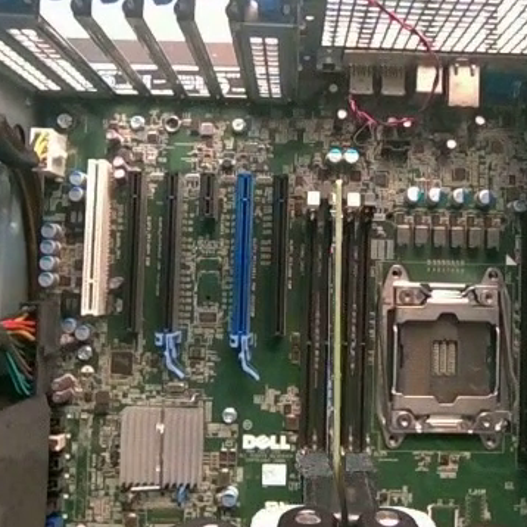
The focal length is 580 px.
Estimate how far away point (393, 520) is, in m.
0.110
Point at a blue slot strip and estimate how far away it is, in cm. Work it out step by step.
Location: (242, 340)
Opposite edges: (239, 174), (244, 371)
Span in the image = √((244 − 239)² + (371 − 174)²) = 197 px
True span ≈ 10.9 cm
Distance from the camera = focal length × true span / span in the image = 580 × 10.9 / 197 = 32.1 cm
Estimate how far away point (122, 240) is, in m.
0.332
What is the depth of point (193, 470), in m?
0.319
